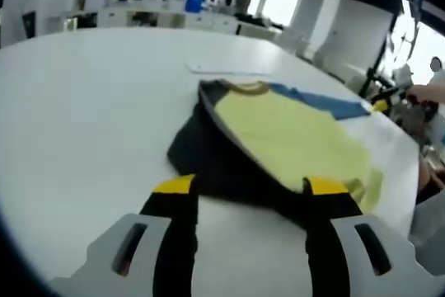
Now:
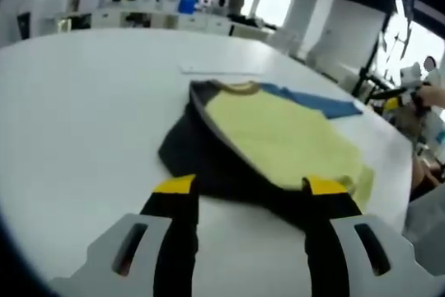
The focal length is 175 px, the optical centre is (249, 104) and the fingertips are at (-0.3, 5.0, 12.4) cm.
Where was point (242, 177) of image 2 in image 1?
[251, 179]
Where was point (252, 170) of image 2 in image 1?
[262, 172]
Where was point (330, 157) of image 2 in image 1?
[338, 159]
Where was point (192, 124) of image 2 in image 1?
[202, 124]
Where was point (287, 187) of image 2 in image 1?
[297, 190]
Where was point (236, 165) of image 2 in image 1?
[246, 166]
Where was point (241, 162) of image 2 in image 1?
[252, 164]
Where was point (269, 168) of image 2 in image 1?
[277, 170]
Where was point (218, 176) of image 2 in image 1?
[227, 178]
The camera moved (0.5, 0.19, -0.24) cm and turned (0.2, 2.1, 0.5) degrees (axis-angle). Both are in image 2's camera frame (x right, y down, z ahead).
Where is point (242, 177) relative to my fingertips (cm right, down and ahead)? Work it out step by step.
In image 1: (251, 179)
Lens distortion: small
Corrected for the turn = (251, 179) rotated by (-0.2, -2.1, -0.5) degrees = (245, 180)
Parallax in x = 245 - 242 = 3 px, too small to triangulate
Depth ≈ 19.7 cm
Right of the camera ≈ -0.8 cm
Down from the camera ≈ 8.7 cm
Offset = (right, down, depth) - fingertips = (-0.8, 8.7, 19.7) - (-0.3, 5.0, 12.4) = (-0.5, 3.7, 7.3) cm
Between the fingers? no
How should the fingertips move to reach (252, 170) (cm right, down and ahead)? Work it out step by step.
In image 1: (262, 172)
Lens distortion: small
Corrected for the turn = (262, 172) rotated by (-0.2, -2.1, -0.5) degrees = (256, 172)
Parallax in x = 256 - 252 = 4 px, too small to triangulate
Depth ≈ 18.4 cm
Right of the camera ≈ 0.4 cm
Down from the camera ≈ 7.2 cm
Offset = (right, down, depth) - fingertips = (0.4, 7.2, 18.4) - (-0.3, 5.0, 12.4) = (0.7, 2.2, 6.0) cm
Between the fingers? no
